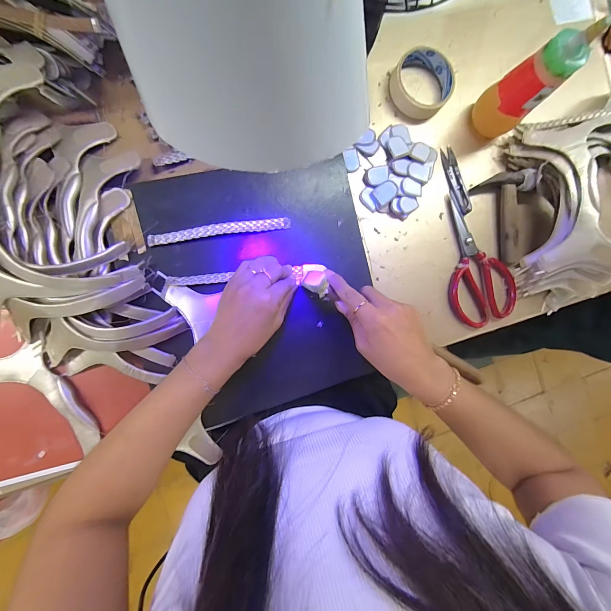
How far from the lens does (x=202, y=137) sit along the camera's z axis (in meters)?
0.111

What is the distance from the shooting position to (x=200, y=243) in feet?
1.183

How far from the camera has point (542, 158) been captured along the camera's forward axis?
0.415 meters

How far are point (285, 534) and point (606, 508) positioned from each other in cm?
24.3

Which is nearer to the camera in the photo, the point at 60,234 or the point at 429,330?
the point at 60,234

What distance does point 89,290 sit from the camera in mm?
321

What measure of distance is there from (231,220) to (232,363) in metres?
0.173

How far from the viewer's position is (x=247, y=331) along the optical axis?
1.016 feet

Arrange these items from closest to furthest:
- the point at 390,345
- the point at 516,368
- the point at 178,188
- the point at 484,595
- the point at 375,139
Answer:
the point at 484,595 → the point at 390,345 → the point at 178,188 → the point at 375,139 → the point at 516,368

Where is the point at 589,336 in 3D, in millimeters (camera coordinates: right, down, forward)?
(644, 71, 677)

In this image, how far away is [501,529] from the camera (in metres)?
0.194

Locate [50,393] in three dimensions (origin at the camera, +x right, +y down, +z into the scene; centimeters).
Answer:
(-30.5, 10.5, 35.7)

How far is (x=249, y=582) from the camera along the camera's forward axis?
0.160 meters

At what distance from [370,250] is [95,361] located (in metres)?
0.377

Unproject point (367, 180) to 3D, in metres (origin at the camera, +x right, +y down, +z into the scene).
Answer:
(0.086, -0.174, 0.417)

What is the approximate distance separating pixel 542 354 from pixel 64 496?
159.5 centimetres

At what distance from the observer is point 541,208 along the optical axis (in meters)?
0.465

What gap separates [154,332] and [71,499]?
16.4 centimetres

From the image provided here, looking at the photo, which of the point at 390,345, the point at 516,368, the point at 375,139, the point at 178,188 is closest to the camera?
the point at 390,345

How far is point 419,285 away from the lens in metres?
0.436

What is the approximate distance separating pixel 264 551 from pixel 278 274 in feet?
0.771

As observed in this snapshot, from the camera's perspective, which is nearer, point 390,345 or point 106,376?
point 390,345

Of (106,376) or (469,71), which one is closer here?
(106,376)
